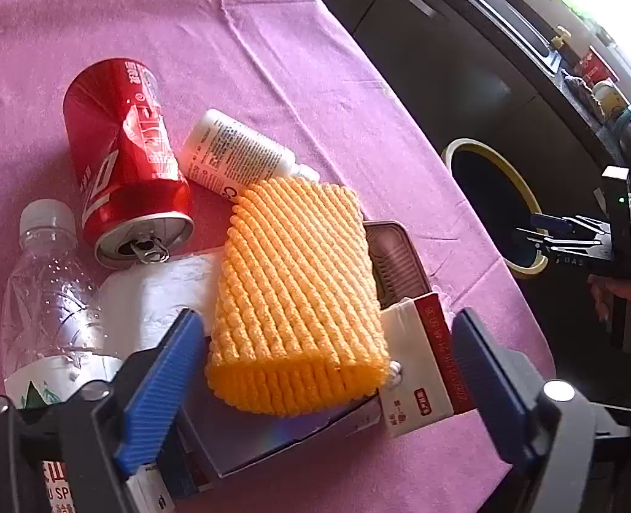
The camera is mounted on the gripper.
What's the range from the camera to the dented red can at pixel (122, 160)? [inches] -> 6.0
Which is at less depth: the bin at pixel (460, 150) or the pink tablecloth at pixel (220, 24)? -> pink tablecloth
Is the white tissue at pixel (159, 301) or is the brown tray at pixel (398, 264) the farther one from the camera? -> brown tray
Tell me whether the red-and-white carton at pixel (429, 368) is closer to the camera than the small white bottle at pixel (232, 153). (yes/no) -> Yes.
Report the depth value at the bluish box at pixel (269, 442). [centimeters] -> 12.2
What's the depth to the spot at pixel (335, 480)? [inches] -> 7.7
